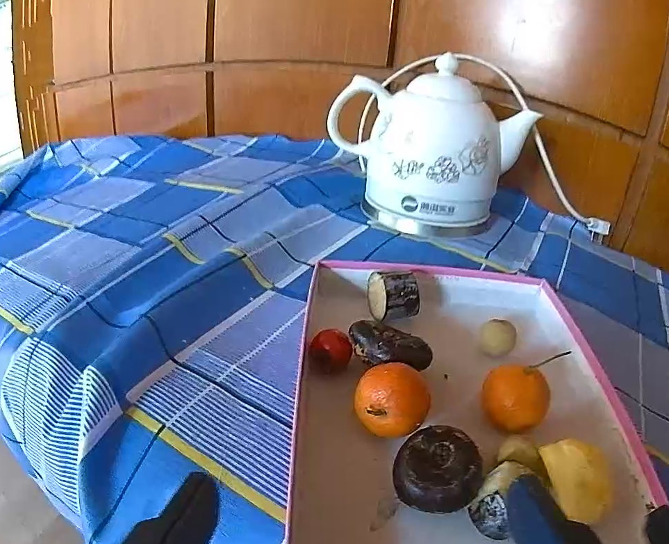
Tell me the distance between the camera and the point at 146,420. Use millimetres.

221

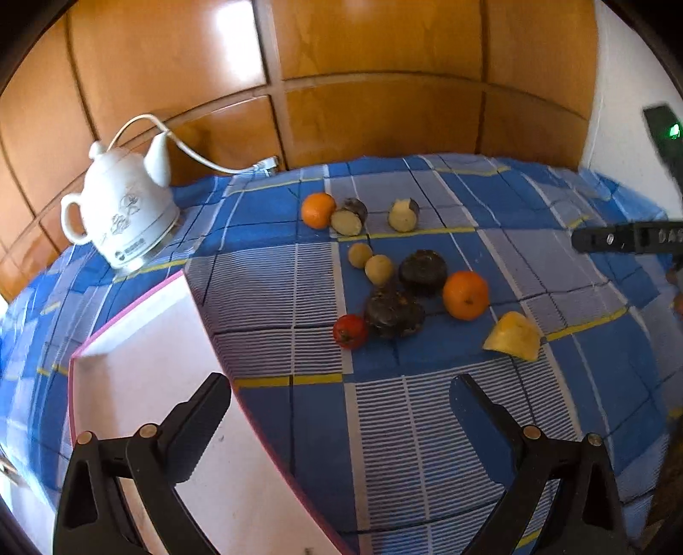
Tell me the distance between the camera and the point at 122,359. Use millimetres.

198

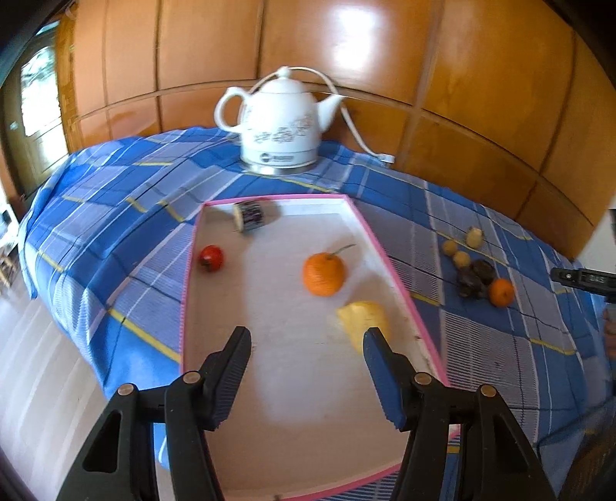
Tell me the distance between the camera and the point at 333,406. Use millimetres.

156

